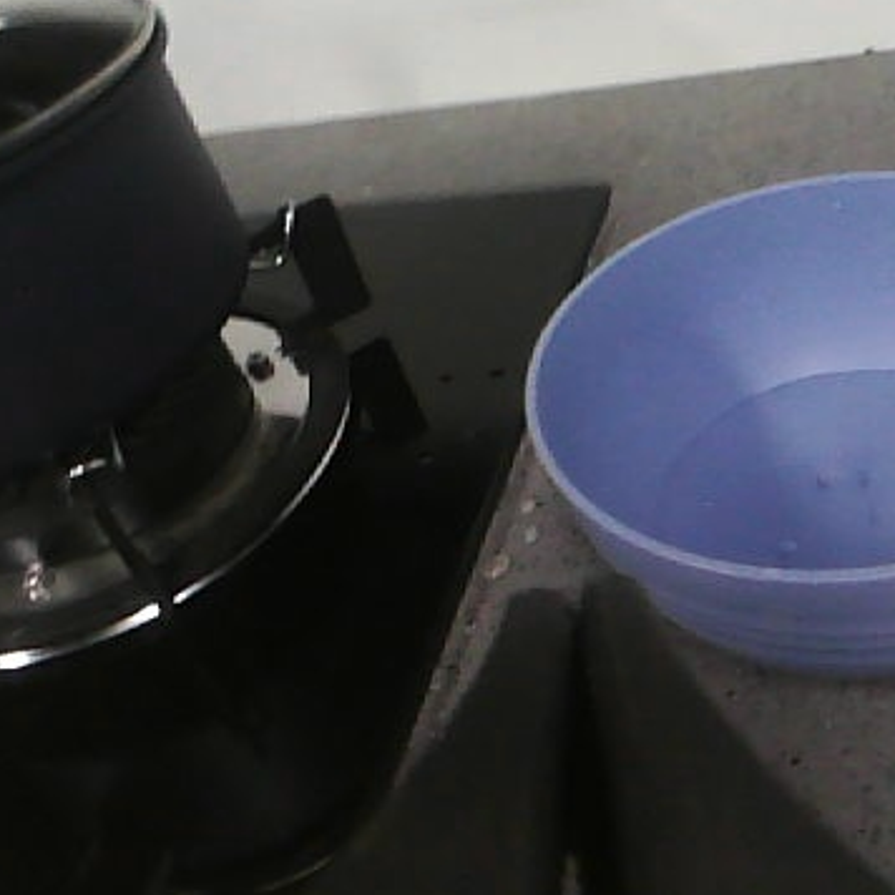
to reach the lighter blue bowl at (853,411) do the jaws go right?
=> yep
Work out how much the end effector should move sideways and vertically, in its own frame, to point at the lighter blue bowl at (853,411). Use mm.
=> 79 mm to the right; 71 mm down
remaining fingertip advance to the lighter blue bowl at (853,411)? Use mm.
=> 222 mm
